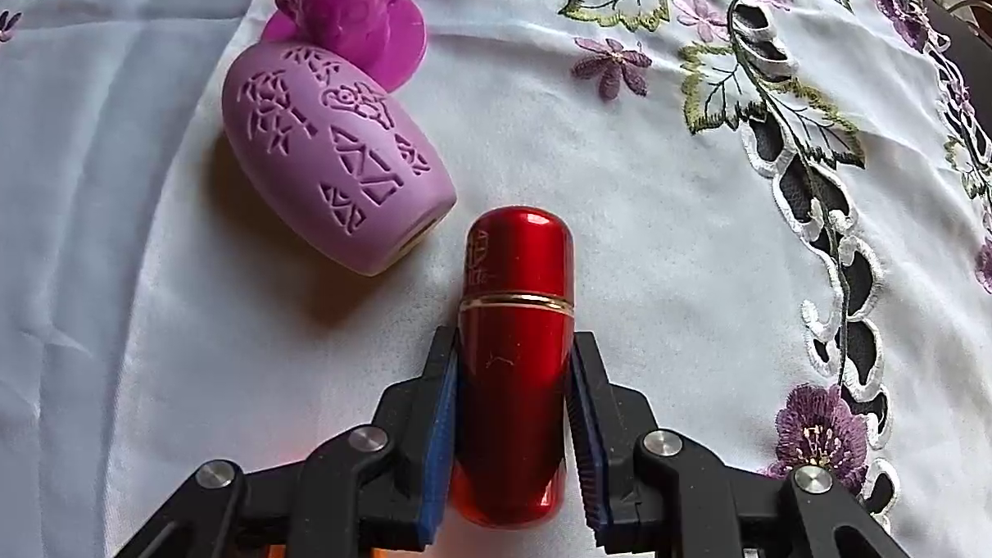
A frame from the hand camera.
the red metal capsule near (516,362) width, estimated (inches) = 0.9
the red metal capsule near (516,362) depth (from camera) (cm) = 10.0
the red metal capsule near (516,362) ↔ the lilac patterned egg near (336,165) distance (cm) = 5.8
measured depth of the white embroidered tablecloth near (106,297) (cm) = 10.3
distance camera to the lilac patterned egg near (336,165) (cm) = 10.9
